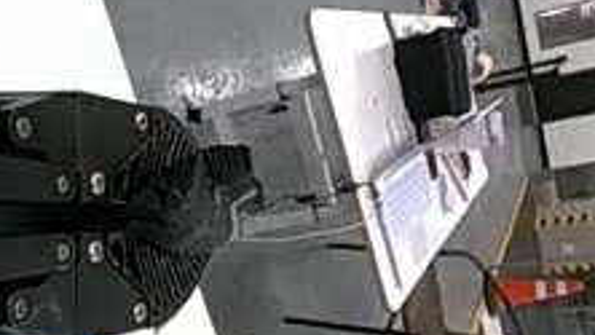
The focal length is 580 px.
[INFO] Euclidean distance the point at (x=446, y=242) to the point at (x=167, y=328) (meters): 4.03
[INFO] the point at (x=229, y=253) depth (meters): 1.89
[INFO] depth of the point at (x=167, y=328) (meters): 0.53
[INFO] depth difference (the point at (x=389, y=132) farther than the point at (x=65, y=60)) (meters): 0.78
[INFO] the point at (x=446, y=242) depth from viewpoint (meters): 4.33
[INFO] straight-line distance the point at (x=389, y=132) to the point at (x=491, y=207) (meters): 4.99
[INFO] range the point at (x=229, y=253) to the point at (x=322, y=156) (meters): 0.62
[INFO] estimated depth of the point at (x=491, y=207) (meters): 5.89
